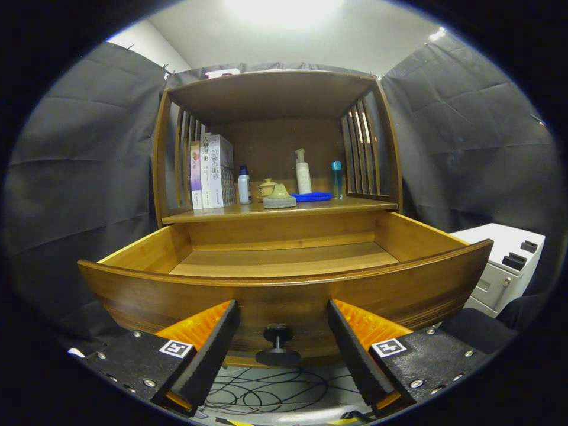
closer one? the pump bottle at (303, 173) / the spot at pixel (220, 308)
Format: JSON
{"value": "spot at pixel (220, 308)"}
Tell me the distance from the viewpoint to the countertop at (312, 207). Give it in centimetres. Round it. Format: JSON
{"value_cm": 40}
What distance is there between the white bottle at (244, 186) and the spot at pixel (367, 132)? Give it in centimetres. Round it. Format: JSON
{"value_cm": 43}
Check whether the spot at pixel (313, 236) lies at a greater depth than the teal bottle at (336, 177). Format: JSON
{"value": false}
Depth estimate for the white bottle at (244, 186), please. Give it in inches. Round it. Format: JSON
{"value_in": 24}
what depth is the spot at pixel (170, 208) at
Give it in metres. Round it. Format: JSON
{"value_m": 0.43}
